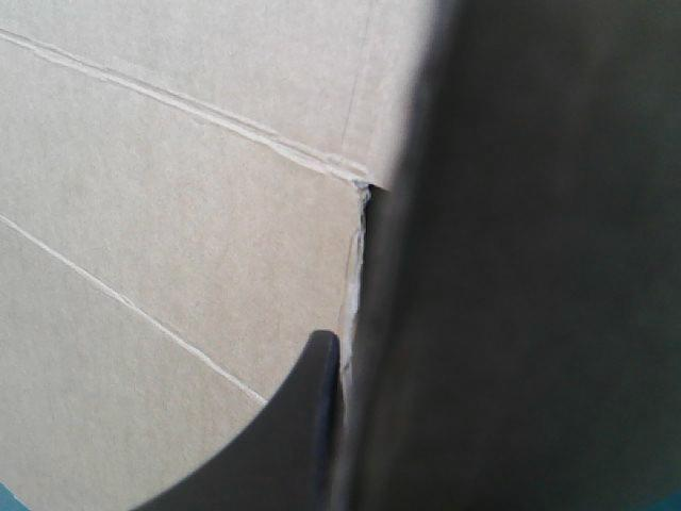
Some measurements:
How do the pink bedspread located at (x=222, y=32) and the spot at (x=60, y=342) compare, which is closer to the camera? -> I can't answer that: there isn't a pink bedspread in the photo.
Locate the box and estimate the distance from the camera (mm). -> (x=160, y=214), 222 millimeters
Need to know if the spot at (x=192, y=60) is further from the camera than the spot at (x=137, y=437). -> no
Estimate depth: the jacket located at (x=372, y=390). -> I'd need a view that shows the jacket, and this one doesn't.
